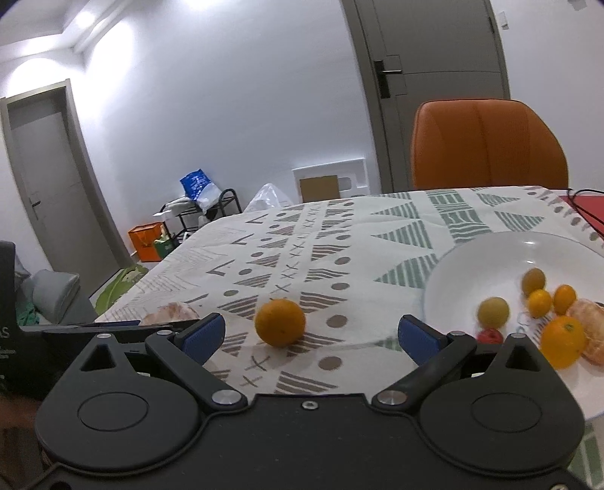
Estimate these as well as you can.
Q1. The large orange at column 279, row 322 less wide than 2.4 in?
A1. Yes.

